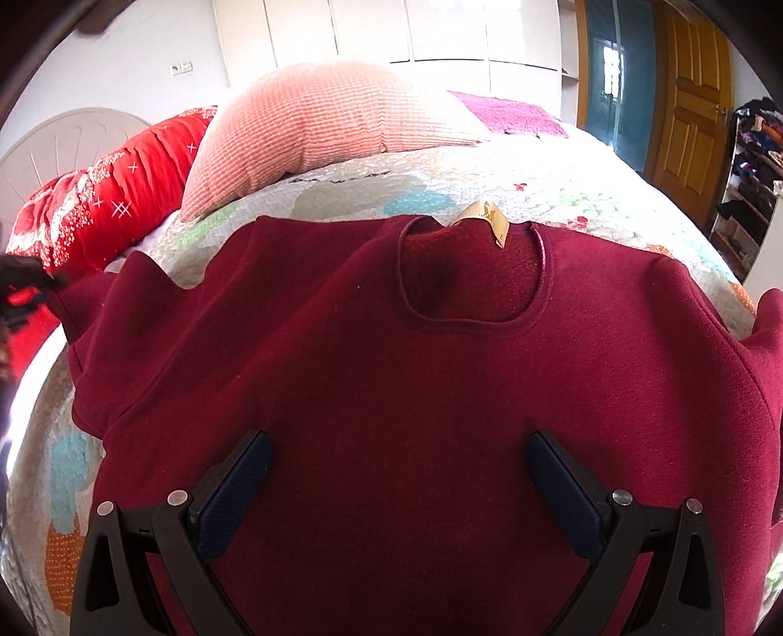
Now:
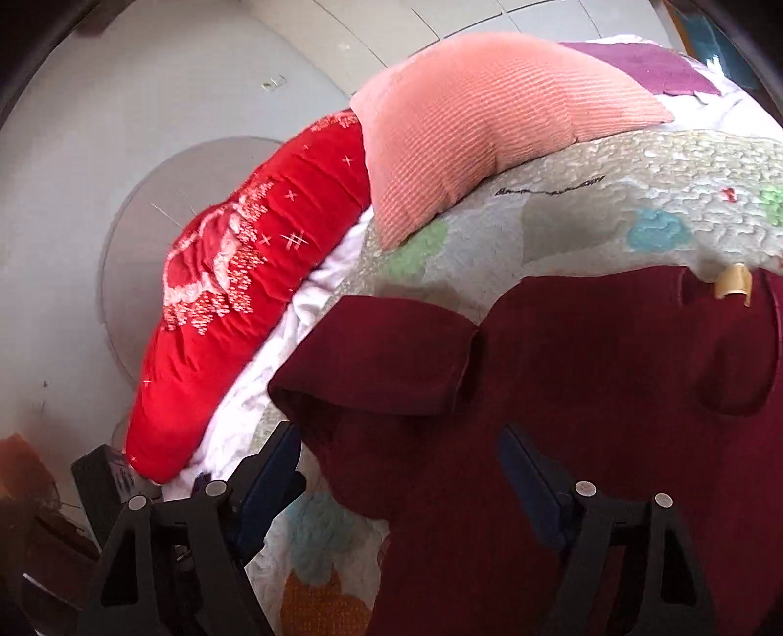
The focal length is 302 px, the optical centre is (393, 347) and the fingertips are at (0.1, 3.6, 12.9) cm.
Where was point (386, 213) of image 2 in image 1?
[193, 186]
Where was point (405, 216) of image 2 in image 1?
[207, 192]
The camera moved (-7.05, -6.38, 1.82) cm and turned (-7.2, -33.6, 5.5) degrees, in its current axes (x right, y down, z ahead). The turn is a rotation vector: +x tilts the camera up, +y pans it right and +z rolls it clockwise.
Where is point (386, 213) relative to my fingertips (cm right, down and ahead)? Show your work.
In image 1: (193, 186)
Lens distortion: too large to triangulate
Estimated depth ≈ 31.6 cm
Right of the camera ≈ -0.8 cm
Down from the camera ≈ -15.1 cm
Offset = (right, down, depth) - fingertips = (-0.8, -15.1, 31.6) - (0.1, 3.6, 12.9) = (-0.9, -18.7, 18.7) cm
Would closing now pinch that exact spot? no
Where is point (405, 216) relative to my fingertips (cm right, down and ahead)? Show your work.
In image 1: (207, 192)
Lens distortion: too large to triangulate
Estimated depth ≈ 31.2 cm
Right of the camera ≈ 1.4 cm
Down from the camera ≈ -14.4 cm
Offset = (right, down, depth) - fingertips = (1.4, -14.4, 31.2) - (0.1, 3.6, 12.9) = (1.3, -18.0, 18.3) cm
Would closing now pinch that exact spot? no
